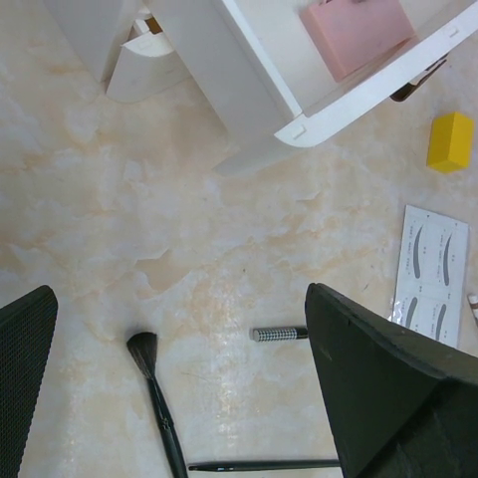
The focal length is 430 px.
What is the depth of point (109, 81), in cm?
33.0
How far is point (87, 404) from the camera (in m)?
0.306
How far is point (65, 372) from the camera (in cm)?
30.3
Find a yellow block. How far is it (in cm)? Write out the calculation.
Pixel: (453, 126)
Edge pixels: (446, 173), (455, 113)
Size in the image = sqrt((455 - 446)^2 + (173 - 113)^2) = 61 px
Actual size: about 5.7 cm
Distance from the camera = focal length * actual size / size in the image = 430 * 5.7 / 61 = 40.2 cm
